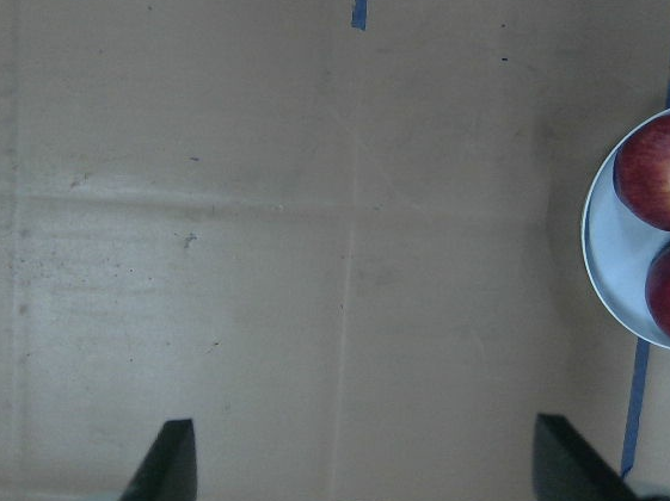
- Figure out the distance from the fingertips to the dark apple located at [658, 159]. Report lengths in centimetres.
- 28.6 centimetres away.
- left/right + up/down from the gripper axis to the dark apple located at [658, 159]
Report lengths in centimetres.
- The gripper should go 19.5 centimetres to the right and 8.4 centimetres up.
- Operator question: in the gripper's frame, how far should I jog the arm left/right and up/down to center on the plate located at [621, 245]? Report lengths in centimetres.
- The alignment correction needed for the plate located at [621, 245] in the gripper's own frame is 20.5 centimetres to the right and 2.3 centimetres up.
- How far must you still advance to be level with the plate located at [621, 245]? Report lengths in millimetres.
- The plate located at [621, 245]: 248 millimetres.
